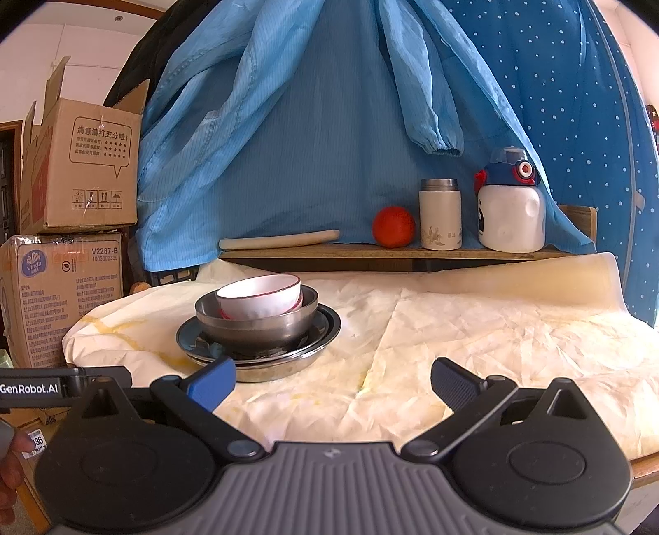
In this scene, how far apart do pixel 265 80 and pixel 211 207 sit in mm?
270

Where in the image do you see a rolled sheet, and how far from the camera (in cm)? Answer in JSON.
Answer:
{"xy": [280, 240], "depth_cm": 56.1}

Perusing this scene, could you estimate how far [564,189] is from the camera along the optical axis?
0.432 meters

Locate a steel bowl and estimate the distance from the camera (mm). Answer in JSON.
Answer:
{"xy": [258, 324], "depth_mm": 255}

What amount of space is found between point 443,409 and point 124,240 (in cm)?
53.5

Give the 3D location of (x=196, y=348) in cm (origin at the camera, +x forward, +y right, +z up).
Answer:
(26.1, -12.8, -6.0)

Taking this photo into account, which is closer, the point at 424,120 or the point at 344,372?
the point at 344,372

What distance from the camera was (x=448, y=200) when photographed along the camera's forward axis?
1.374 ft

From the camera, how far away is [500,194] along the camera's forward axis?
37.8 centimetres

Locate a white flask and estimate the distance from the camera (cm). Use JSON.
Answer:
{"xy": [440, 214], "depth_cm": 42.9}

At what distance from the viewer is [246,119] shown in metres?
0.442

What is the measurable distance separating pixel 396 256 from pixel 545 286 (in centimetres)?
24.0

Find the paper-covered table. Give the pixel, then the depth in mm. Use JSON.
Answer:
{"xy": [494, 329], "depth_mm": 311}

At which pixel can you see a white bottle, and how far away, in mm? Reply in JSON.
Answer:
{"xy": [511, 212], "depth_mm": 372}

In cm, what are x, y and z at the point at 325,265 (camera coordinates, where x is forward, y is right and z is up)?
(55.3, -1.3, 3.5)

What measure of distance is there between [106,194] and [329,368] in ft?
1.350

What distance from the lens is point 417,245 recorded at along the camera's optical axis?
48.3cm

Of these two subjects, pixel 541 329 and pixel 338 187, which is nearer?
pixel 541 329

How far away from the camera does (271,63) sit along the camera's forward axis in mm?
387

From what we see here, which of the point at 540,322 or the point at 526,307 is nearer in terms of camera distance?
the point at 540,322

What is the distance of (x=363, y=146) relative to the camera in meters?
0.505

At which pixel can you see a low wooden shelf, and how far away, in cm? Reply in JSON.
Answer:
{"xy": [391, 252], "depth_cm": 47.4}

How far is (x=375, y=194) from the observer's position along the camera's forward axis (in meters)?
0.523
